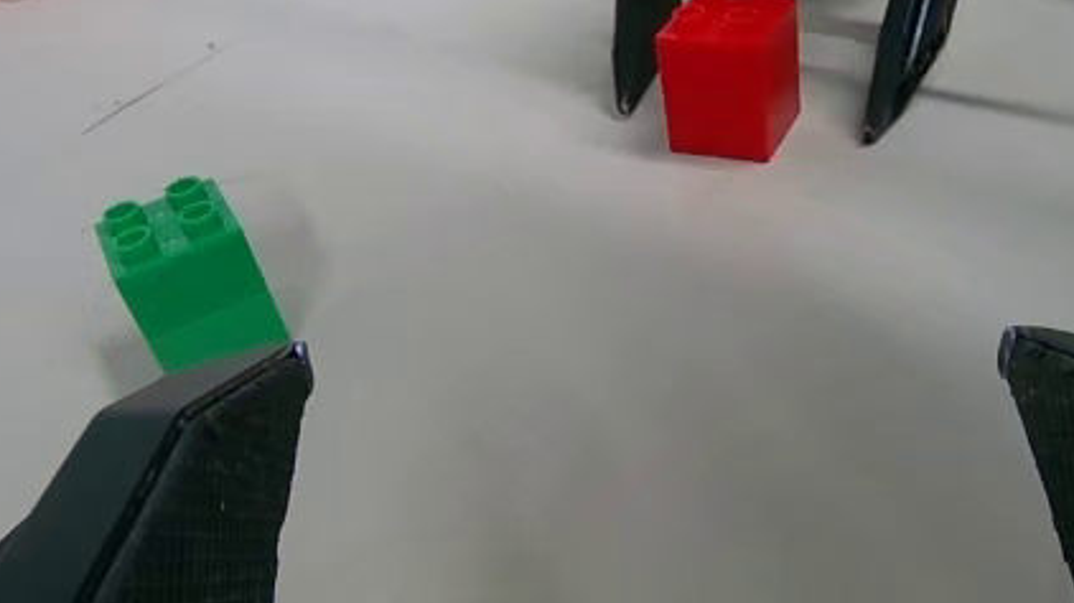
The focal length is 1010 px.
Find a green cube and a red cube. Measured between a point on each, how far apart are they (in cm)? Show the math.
Green cube: pixel (189, 278), depth ≈ 23.5 cm
Red cube: pixel (731, 57), depth ≈ 26.4 cm
Offset in the image plane ≈ 14.4 cm
Depth offset = 26.4 - 23.5 = 2.9 cm
Total distance = √(offset in the image plane² + depth offset²) = √(14.4² + 2.9²) = 14.7 cm
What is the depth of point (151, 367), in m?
0.254
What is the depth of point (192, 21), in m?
0.460
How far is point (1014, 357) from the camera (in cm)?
10.0
